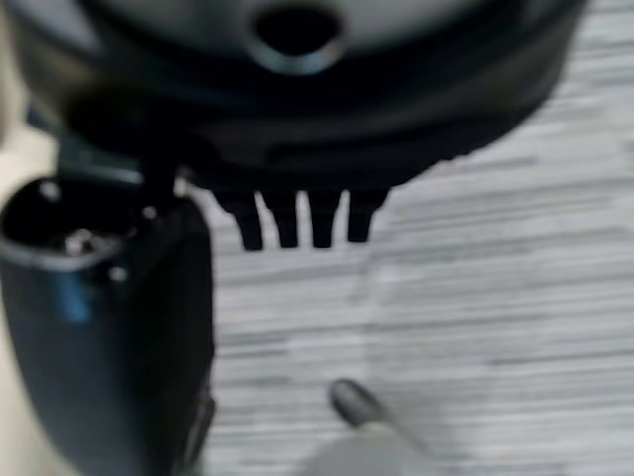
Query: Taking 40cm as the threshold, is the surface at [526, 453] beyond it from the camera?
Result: yes
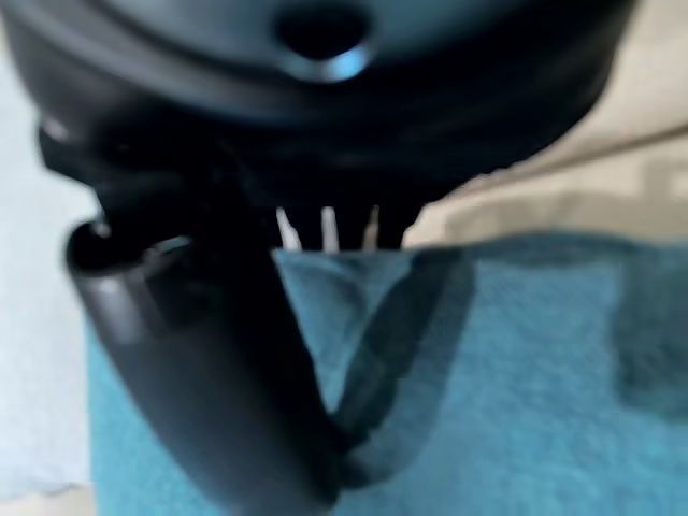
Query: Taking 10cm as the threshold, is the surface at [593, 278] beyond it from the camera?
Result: no
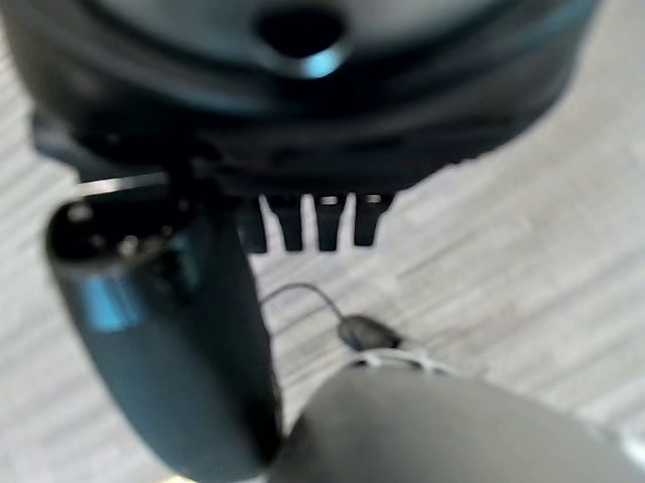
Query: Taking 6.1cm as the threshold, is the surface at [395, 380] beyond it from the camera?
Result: yes
